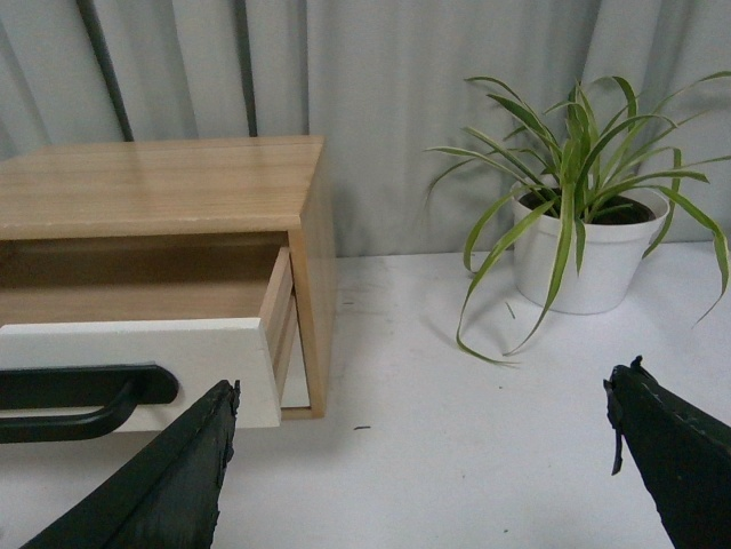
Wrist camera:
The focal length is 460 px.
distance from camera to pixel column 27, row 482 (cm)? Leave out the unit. 39.8
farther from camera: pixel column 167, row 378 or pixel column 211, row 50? pixel column 211, row 50
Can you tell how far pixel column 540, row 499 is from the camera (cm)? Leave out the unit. 36.9
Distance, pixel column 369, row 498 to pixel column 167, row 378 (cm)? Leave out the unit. 20.9
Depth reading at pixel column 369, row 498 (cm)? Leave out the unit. 37.4
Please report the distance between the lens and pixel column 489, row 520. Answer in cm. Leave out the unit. 35.4
